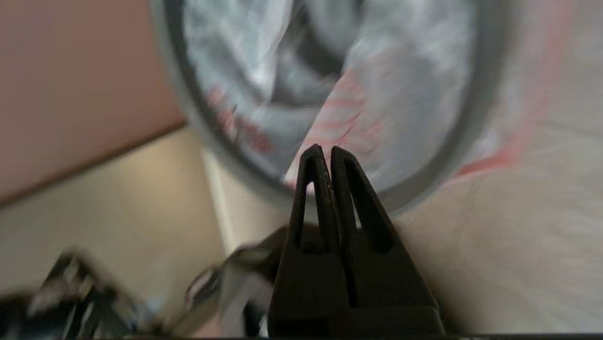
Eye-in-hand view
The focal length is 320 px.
In three-dimensional space, how far apart are point (49,22) and point (133,172)? Use a full sentence. A string stretched from point (49,22) to point (133,172) would measure 35.0 cm.
Let me know the depth of point (542,61). Use a full sentence. From the look of it, point (542,61) is 32.9 cm from the camera.
Could you estimate how far point (546,67) is from the camera? Use a full sentence. Relative to the camera, point (546,67) sits at a depth of 32.9 cm.
Out of point (49,22) and point (133,172), which is closer in? Use a full sentence. Weighing point (49,22) against point (133,172) for camera distance, the nearer is point (49,22).
distance camera point (19,75)
Tell me briefly. Looking through the camera, point (19,75) is about 49.2 cm away.
Work out whether point (190,158) or point (482,220) is the more distant one. Use a full sentence. Between point (190,158) and point (482,220), the object deeper in the scene is point (190,158).
How far from point (190,158) is point (542,61)? Tell me briefly. Point (542,61) and point (190,158) are 78.1 cm apart.
